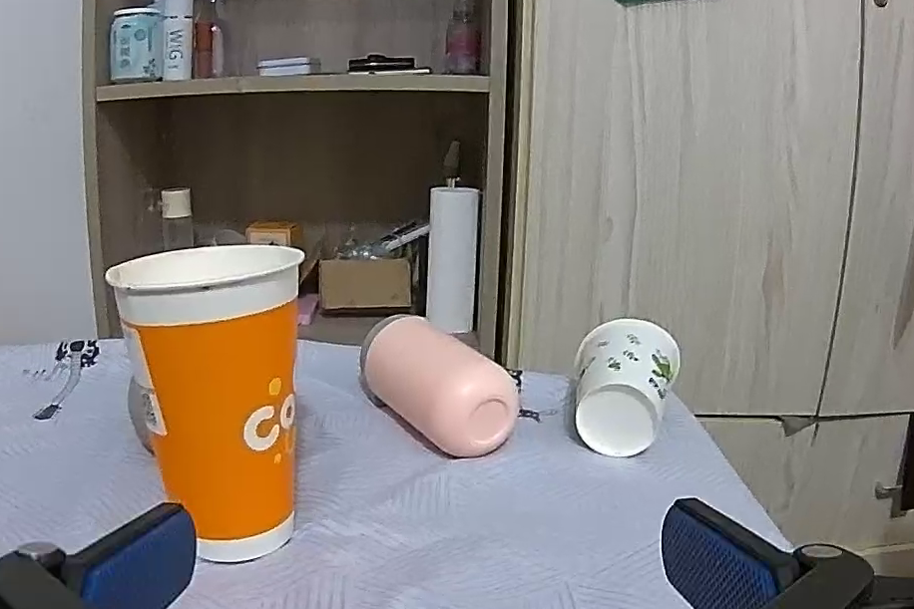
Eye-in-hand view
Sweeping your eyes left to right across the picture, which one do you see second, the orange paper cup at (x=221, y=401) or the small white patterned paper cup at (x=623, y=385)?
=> the small white patterned paper cup
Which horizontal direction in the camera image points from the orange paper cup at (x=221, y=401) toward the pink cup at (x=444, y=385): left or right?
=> right
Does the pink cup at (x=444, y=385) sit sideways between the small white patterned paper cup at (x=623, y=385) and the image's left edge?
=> yes
